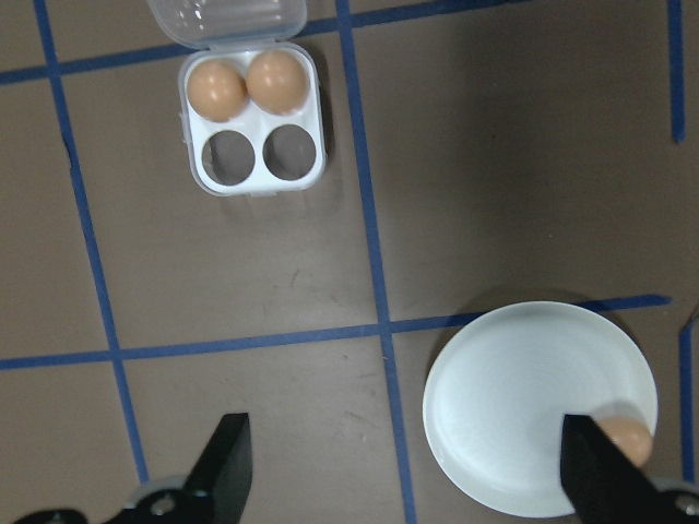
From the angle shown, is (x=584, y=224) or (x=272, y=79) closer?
(x=272, y=79)

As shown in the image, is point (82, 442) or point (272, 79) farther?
point (82, 442)

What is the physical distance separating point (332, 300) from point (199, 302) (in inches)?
4.53

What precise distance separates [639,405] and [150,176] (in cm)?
44.3

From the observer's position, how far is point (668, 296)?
0.402m

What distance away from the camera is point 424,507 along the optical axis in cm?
45.1

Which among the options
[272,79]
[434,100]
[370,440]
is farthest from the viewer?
[370,440]

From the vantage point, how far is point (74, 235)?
0.432m

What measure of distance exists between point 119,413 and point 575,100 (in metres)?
0.467

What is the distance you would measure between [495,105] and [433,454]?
0.296m

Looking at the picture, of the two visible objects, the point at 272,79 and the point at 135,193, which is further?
the point at 135,193

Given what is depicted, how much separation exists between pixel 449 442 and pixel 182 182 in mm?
313

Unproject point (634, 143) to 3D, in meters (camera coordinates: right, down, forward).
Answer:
(0.213, -0.091, 0.385)

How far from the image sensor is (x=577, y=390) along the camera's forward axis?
1.365 feet

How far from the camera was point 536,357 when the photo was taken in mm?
414

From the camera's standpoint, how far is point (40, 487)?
47.8 cm

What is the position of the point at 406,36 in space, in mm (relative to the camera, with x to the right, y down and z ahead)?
(40, -172, 385)

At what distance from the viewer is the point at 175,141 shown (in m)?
0.411

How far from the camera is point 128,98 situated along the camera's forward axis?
0.408m

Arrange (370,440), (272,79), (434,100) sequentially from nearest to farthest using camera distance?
(272,79) → (434,100) → (370,440)

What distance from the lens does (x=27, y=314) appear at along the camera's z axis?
1.470 feet

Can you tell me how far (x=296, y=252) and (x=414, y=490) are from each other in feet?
0.774

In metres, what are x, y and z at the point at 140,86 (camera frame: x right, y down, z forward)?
(-0.172, -0.141, 0.406)
